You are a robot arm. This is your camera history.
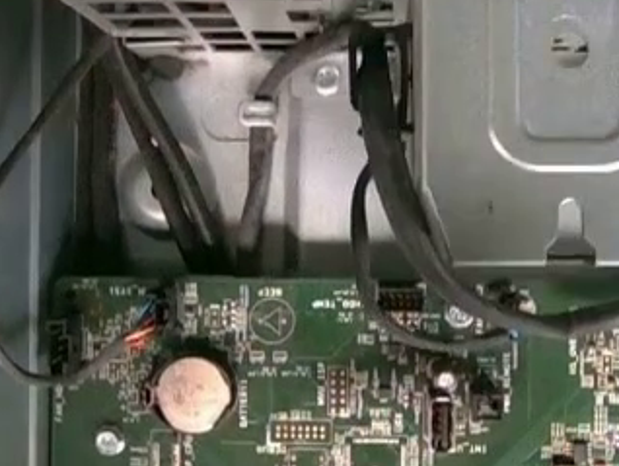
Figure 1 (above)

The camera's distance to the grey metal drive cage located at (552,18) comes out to 12.4 cm.
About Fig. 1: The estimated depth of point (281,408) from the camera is 21.2 cm.
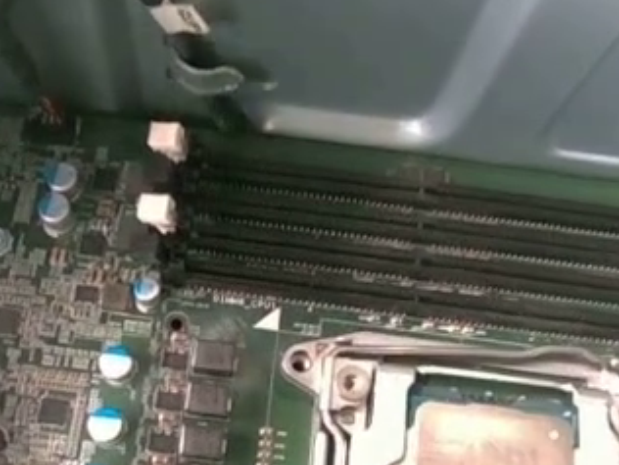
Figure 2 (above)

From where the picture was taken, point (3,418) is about 18.1 cm away.
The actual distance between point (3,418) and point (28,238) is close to 4.7 cm.
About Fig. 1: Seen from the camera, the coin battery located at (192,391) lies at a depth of 20.7 cm.
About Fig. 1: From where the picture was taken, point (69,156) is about 22.4 cm away.
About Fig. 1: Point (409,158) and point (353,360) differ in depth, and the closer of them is point (409,158).
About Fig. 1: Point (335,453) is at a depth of 21.1 cm.
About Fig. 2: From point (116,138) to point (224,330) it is 6.2 cm.
